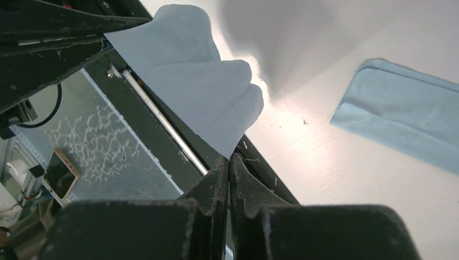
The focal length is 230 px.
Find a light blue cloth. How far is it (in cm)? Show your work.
Location: (397, 108)
Edge pixels: (394, 148), (424, 74)
Span in pixels = √((424 − 394)² + (148 − 74)²) = 80 px
Real span ≈ 6.9 cm
Distance = focal length × real span ÷ span in pixels = 230 × 6.9 ÷ 80 = 19.8 cm
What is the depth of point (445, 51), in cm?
17.7
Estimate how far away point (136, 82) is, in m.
0.332
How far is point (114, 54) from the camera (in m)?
0.327
